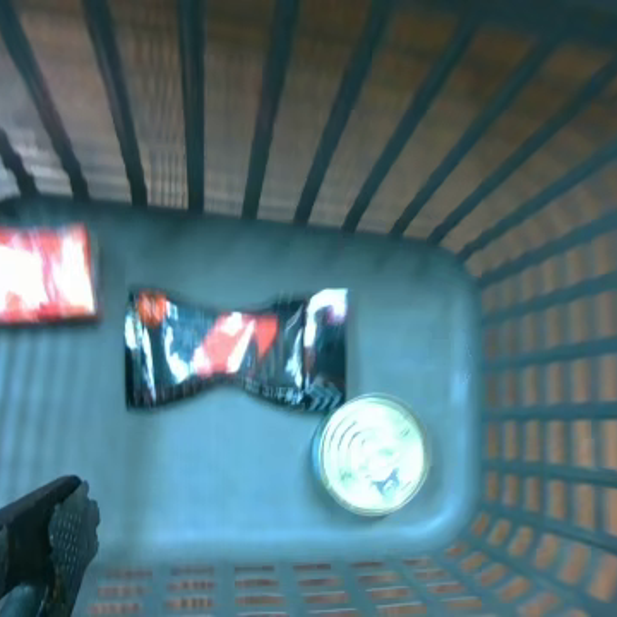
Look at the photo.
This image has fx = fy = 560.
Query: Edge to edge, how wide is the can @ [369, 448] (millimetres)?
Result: 77 millimetres.
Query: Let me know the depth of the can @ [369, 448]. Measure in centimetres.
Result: 37.4 centimetres.
